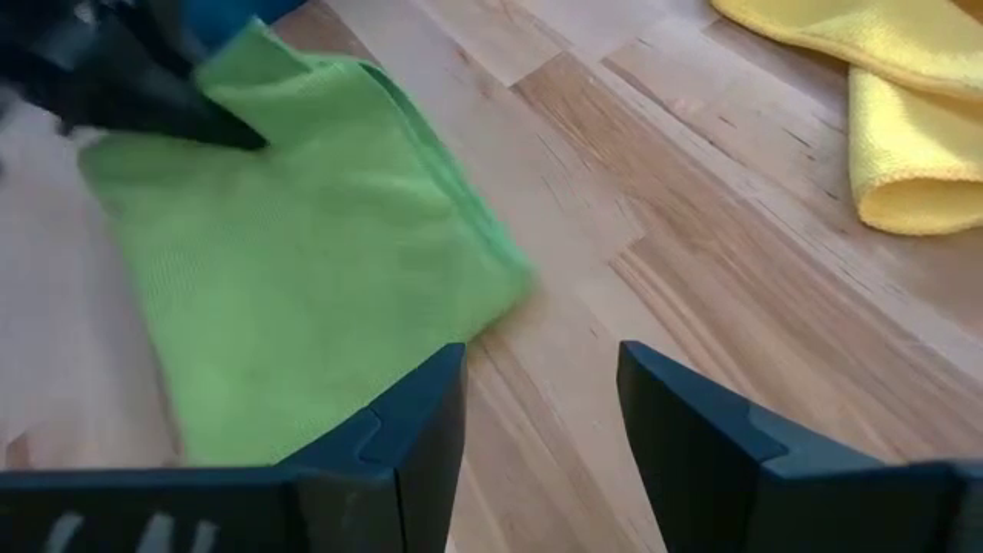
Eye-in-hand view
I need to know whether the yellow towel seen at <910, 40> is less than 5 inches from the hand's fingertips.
No.
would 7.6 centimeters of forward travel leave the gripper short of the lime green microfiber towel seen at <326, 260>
Yes.
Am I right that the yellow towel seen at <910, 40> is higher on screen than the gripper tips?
Yes.
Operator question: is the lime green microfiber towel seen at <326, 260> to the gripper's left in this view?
Yes.
